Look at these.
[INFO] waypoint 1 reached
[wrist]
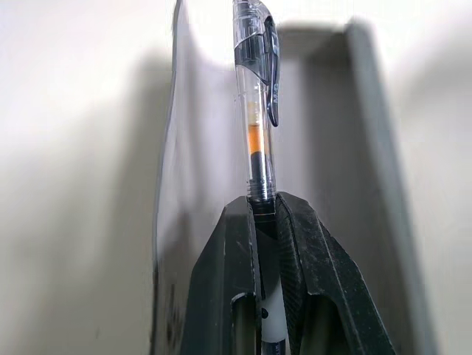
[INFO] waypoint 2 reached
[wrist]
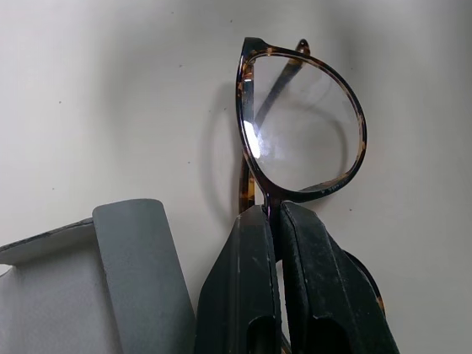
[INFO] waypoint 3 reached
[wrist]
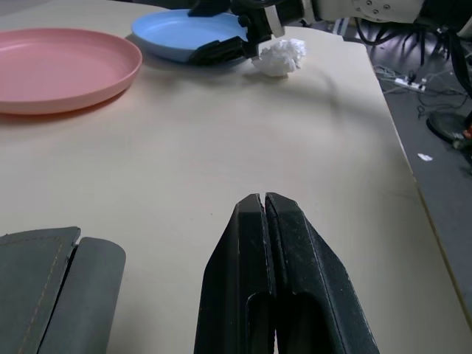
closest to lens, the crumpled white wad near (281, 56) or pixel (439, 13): Pixel (439, 13).
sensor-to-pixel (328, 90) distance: 385 mm.
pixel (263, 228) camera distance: 73 mm.
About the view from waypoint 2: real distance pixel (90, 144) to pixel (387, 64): 133 mm.
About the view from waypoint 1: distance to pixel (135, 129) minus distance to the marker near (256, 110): 68 mm.
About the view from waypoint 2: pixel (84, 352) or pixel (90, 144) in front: Pixel (84, 352).
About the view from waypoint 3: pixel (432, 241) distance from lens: 220 mm.
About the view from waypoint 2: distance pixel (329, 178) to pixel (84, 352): 109 mm.
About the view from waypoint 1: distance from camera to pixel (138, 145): 166 mm.
